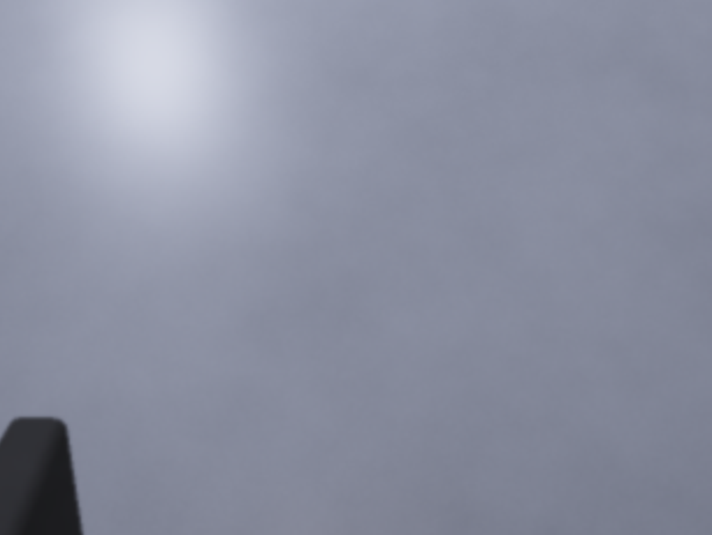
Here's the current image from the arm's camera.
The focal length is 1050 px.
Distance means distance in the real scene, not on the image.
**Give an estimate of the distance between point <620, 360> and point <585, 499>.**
0.037 m

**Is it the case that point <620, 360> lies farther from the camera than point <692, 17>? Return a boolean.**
false

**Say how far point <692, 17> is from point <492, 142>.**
0.077 m

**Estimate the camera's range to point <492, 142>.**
0.280 m

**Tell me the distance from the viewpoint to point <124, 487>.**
0.225 m

